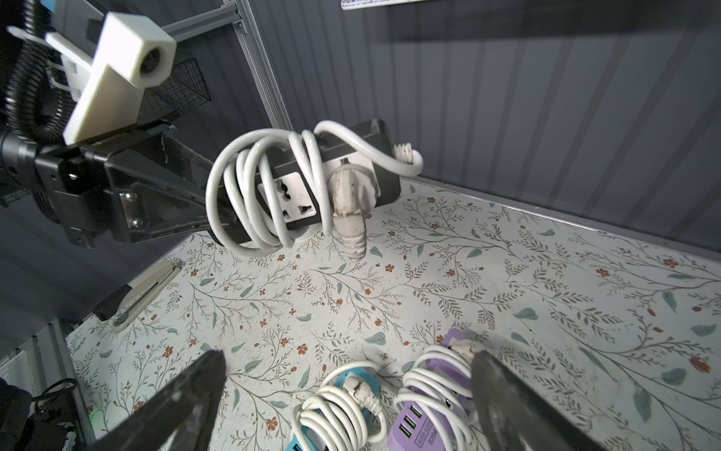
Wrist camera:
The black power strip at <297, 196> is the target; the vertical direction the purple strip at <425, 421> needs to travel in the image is up.
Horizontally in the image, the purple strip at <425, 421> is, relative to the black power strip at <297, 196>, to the right.
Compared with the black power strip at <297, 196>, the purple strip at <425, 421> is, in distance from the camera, farther.
